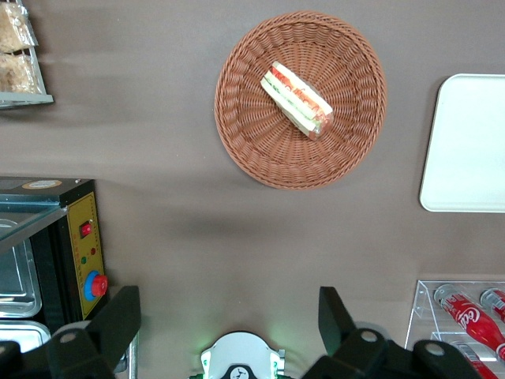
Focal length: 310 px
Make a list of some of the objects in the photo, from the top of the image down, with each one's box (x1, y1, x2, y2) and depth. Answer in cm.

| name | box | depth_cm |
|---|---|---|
| gray metal rack | [0, 0, 54, 109] | 48.9 |
| round wicker basket | [215, 11, 387, 190] | 53.4 |
| packaged bread | [0, 54, 42, 94] | 52.7 |
| wrapped sandwich | [260, 62, 334, 141] | 48.3 |
| white rectangular tray | [420, 74, 505, 212] | 60.8 |
| black and yellow machine | [0, 177, 108, 333] | 51.8 |
| clear plastic bin | [405, 280, 505, 379] | 71.1 |
| red Coca-Cola bottle | [434, 284, 505, 361] | 57.9 |

